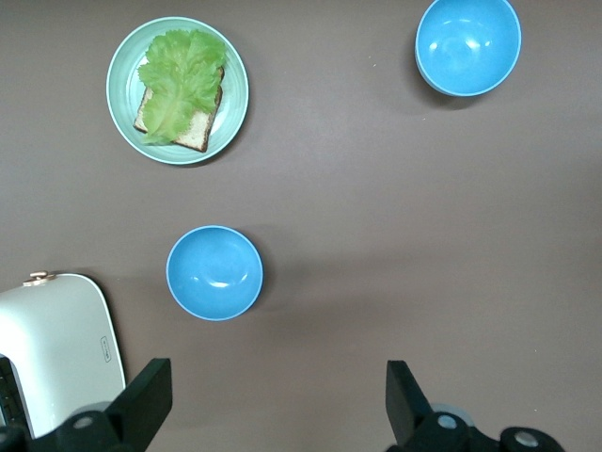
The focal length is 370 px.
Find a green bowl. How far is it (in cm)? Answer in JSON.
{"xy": [124, 85], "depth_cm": 52.0}
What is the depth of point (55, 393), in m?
0.42
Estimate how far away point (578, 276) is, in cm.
54.7
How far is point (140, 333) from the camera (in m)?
0.57
